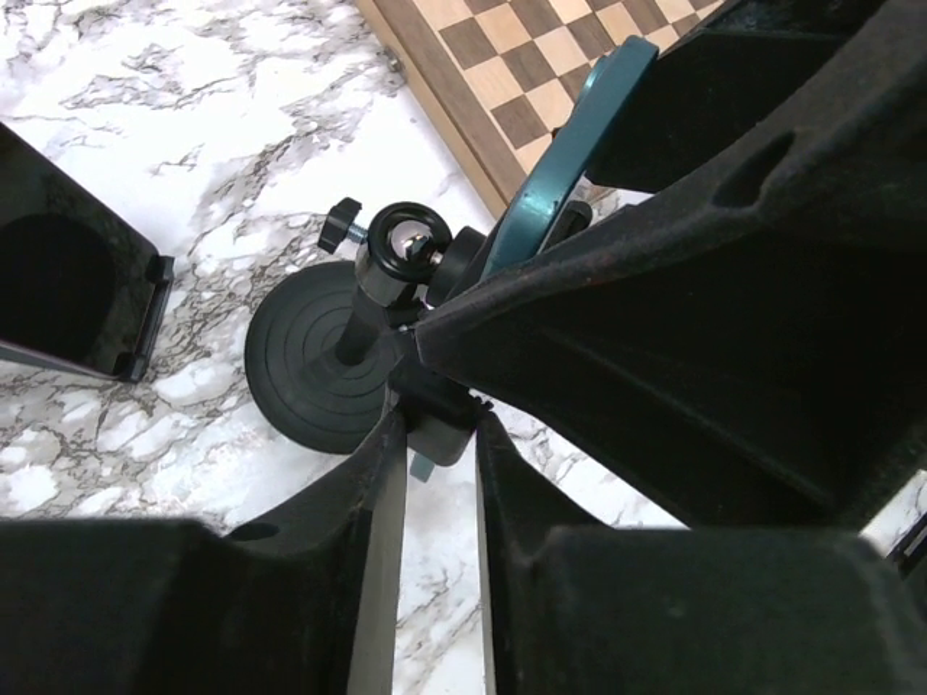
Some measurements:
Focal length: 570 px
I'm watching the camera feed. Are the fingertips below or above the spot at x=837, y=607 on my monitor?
Above

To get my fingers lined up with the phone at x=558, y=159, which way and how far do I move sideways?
2.2 centimeters right

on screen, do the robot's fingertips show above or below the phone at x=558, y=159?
Below

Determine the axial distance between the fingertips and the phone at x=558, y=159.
Roughly 0.9 centimeters

